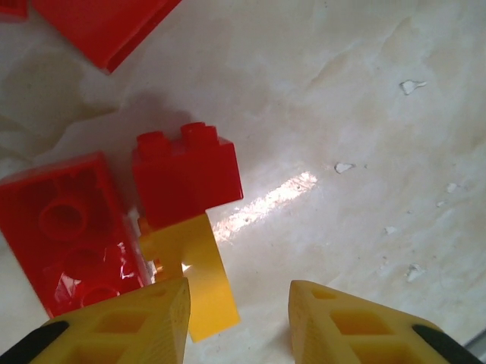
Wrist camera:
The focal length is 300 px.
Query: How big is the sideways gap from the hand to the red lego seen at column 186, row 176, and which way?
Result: Estimate: 1.6 centimeters to the left.
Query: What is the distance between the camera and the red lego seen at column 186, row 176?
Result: Somewhere near 9.1 centimeters.
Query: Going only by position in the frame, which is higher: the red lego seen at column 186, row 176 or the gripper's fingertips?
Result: The red lego seen at column 186, row 176 is higher in the frame.
